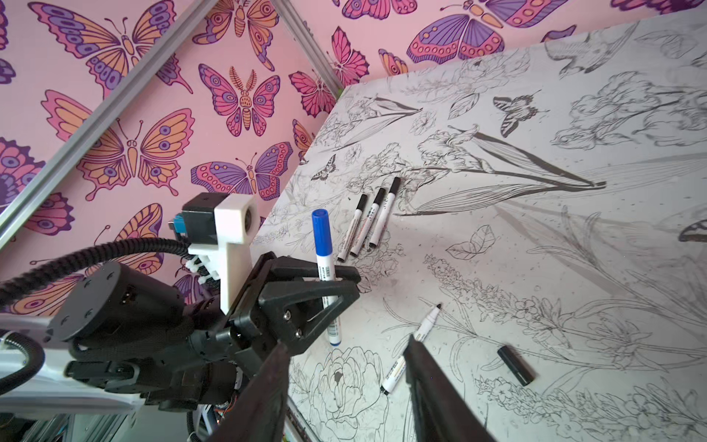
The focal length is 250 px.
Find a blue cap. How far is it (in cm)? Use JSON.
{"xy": [320, 215], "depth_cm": 18.7}
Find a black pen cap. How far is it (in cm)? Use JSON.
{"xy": [524, 376], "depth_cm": 24.7}
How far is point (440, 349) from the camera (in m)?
0.308
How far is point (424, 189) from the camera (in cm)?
43.9
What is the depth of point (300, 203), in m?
0.640
